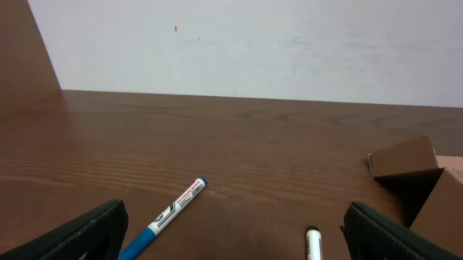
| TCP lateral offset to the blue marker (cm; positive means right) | -9.2 |
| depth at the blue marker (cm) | 26.4 |
